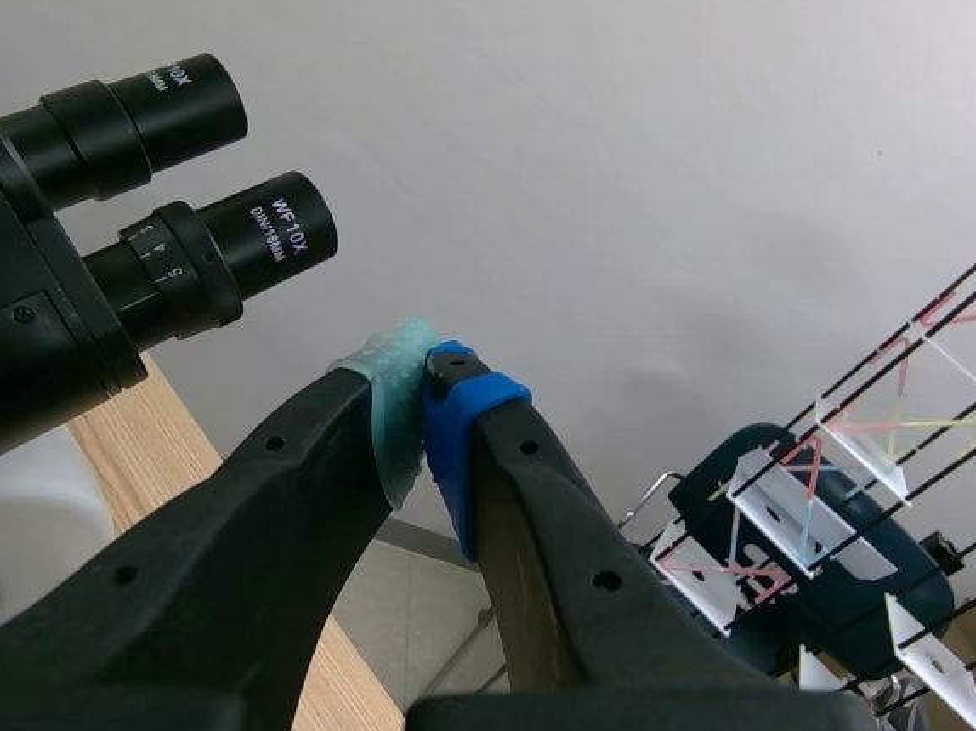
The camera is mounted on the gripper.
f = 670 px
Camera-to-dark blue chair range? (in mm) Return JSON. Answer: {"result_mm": 984}
